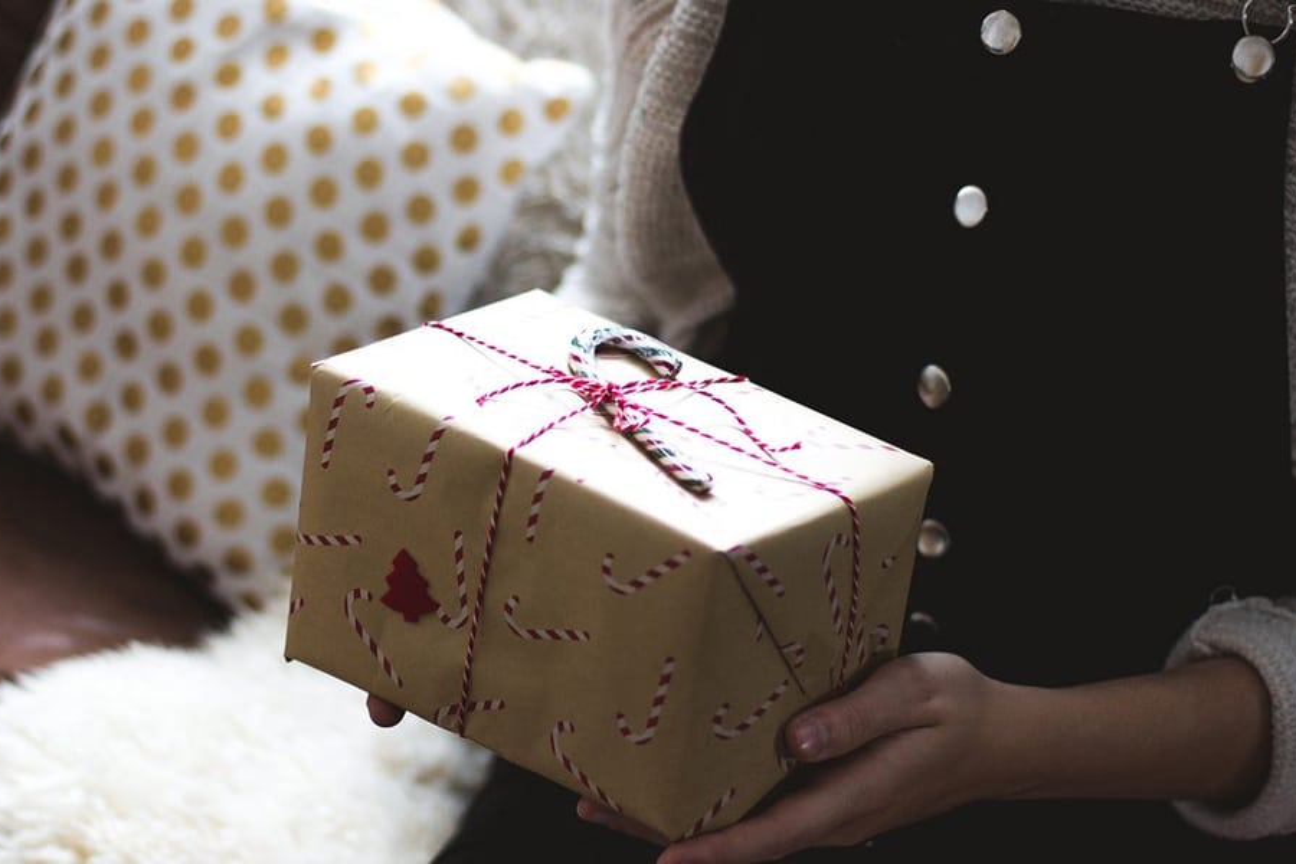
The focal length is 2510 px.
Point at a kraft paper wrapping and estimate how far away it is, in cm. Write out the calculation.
Location: (591, 556)
Edges: (306, 478), (892, 640)
Span in pixels = sqrt((892 - 306)^2 + (640 - 478)^2) = 608 px
Actual span ≈ 25.0 cm
Depth = focal length * actual span / span in pixels = 2510 * 25.0 / 608 = 103.2 cm
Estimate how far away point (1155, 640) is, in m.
1.237
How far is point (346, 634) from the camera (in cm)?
109.2
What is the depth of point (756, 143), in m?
1.269
